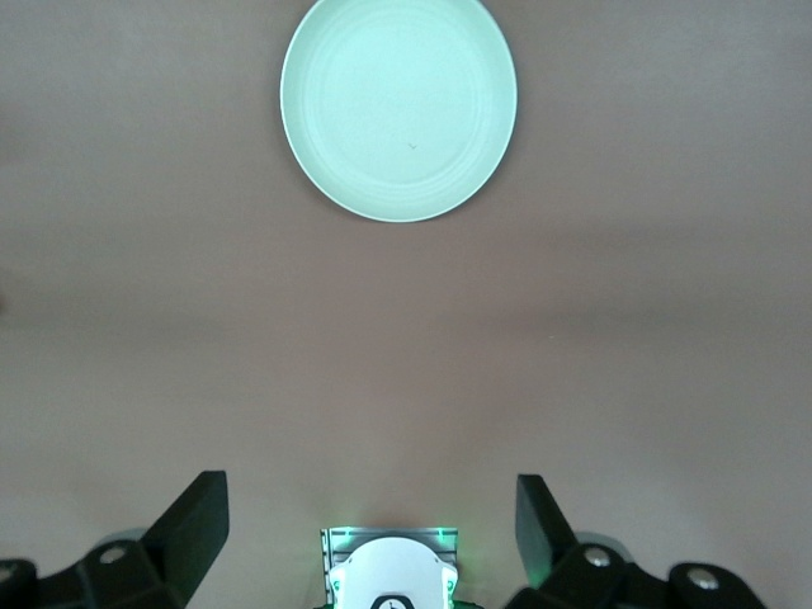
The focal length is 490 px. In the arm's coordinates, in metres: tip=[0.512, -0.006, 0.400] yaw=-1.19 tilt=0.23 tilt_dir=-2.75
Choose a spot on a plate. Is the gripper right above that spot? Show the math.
Plate: pixel (399, 88)
Spot straight below the gripper: (394, 237)
Gap right in the picture ≈ 0.006 m
Gap up in the picture ≈ 0.149 m
Picture right, in the arm's axes = (cos(yaw), sin(yaw)) = (cos(-1.19), sin(-1.19)) = (0.372, -0.928)
Picture up, in the arm's axes = (-sin(yaw), cos(yaw)) = (0.928, 0.372)
Move = gap right × picture right + gap up × picture up = 0.006 × (0.372, -0.928) + 0.149 × (0.928, 0.372) = (0.141, 0.050) m
Target = tip + move = (0.512, -0.006) + (0.141, 0.050) = (0.653, 0.044) m
Distance to move = √(0.141² + 0.050²) = 0.150 m
Lined up (within 0.02 m)? 0.150 ≥ 0.02, so no
